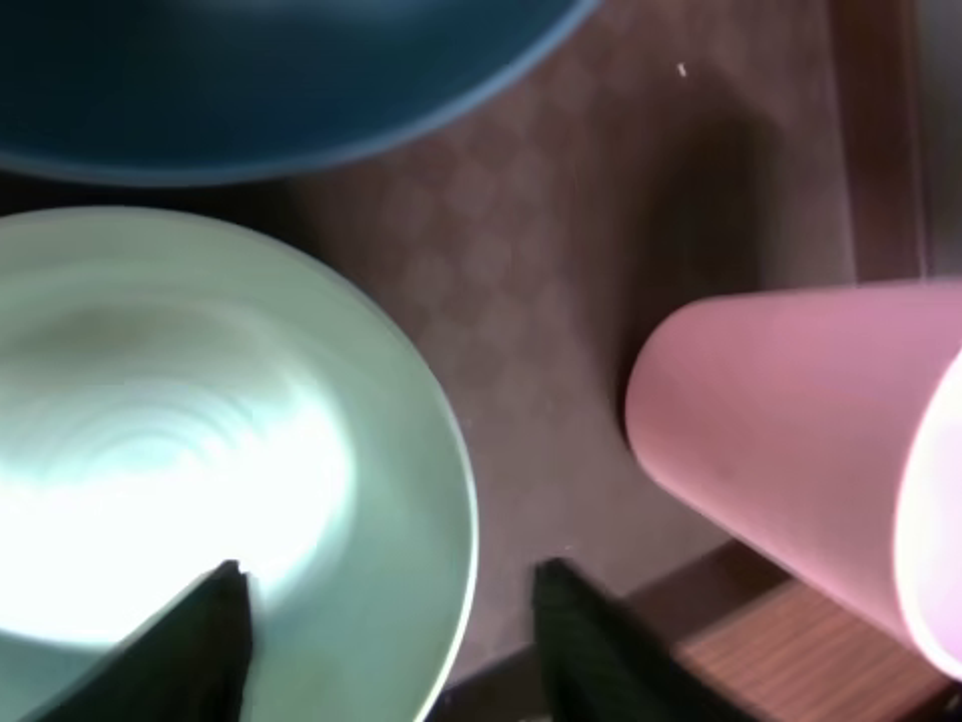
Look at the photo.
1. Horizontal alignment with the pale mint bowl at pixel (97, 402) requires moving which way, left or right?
left
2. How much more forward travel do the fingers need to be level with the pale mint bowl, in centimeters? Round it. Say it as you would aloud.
four centimetres
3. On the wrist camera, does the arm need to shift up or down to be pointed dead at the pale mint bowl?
up
